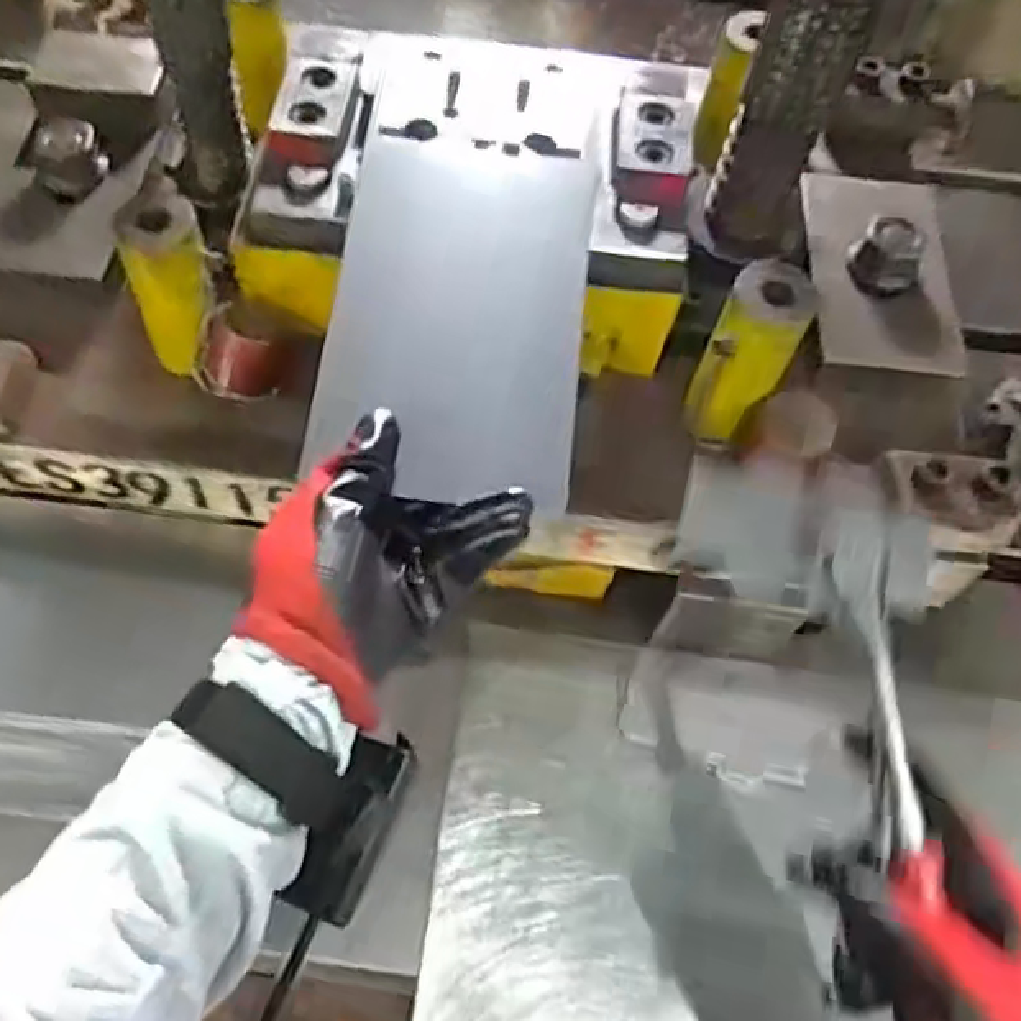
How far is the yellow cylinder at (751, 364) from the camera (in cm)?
48.1
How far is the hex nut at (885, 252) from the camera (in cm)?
54.1
